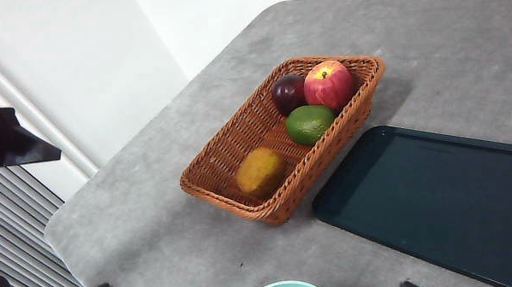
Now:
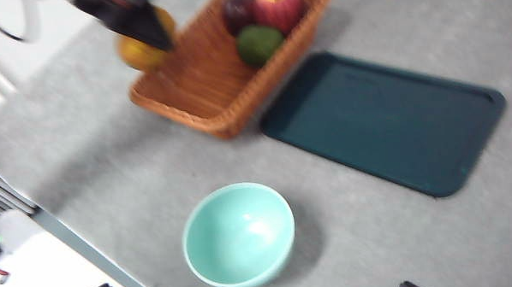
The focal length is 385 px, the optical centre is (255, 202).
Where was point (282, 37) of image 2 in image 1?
[333, 114]
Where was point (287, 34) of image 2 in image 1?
[339, 111]
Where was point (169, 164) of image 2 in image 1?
[218, 252]
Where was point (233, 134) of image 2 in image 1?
[283, 219]
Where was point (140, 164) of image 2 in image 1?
[190, 252]
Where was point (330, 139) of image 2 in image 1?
[392, 224]
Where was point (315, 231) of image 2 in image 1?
out of view
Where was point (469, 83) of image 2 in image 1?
out of view
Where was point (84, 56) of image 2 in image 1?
[150, 145]
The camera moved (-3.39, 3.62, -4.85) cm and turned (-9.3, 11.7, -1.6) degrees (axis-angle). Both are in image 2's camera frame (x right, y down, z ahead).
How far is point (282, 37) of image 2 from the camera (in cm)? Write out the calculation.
In image 1: (333, 114)
Lens distortion: small
Without the rotation = (333, 114) rotated by (9.3, -11.7, 1.6) degrees = (258, 49)
Parallax in x = 258 - 282 = -24 px
Pixels from centre = 258 - 255 = 3 px
Depth = (focal length * move right - pixels from centre * move ahead) / parallax = (385 * (-3.39) - 3 * (-4.85)) / (-24) = (-1305.15 - (-14.55)) / (-24) = -1290.6 / (-24) = 53.8 cm
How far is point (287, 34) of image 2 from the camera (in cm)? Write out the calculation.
In image 1: (339, 111)
Lens distortion: small
Without the rotation = (339, 111) rotated by (9.3, -11.7, 1.6) degrees = (265, 46)
Parallax in x = 265 - 287 = -22 px
Pixels from centre = 265 - 255 = 10 px
Depth = (focal length * move right - pixels from centre * move ahead) / parallax = (385 * (-3.39) - 10 * (-4.85)) / (-22) = (-1305.15 - (-48.5)) / (-22) = -1256.65 / (-22) = 57.1 cm
